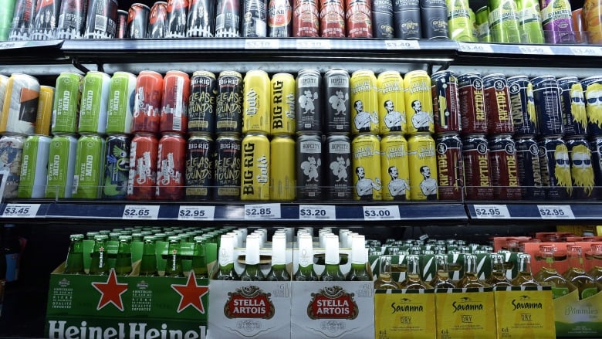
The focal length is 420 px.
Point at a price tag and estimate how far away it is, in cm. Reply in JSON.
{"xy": [556, 211], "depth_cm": 94.3}
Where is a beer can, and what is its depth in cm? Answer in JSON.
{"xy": [255, 167], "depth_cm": 97.4}
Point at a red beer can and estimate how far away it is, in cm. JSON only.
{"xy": [170, 167], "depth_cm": 98.7}
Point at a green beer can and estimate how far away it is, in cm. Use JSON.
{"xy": [89, 167], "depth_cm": 99.1}
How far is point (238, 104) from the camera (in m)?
1.030
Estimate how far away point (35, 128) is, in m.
1.067
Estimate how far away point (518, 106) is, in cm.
106.4
